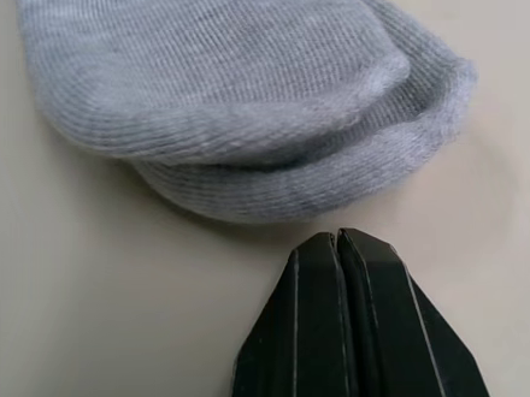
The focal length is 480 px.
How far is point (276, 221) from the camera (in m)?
0.085
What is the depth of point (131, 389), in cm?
7.8
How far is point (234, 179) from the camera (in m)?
0.084
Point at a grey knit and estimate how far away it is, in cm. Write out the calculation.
Pixel: (198, 53)
Endpoints: (29, 68), (471, 68)
Apparent span = 471 - 29 = 442 px
Actual span ≈ 8.9 cm
Depth = focal length * actual span / apparent span = 480 * 8.9 / 442 = 9.7 cm
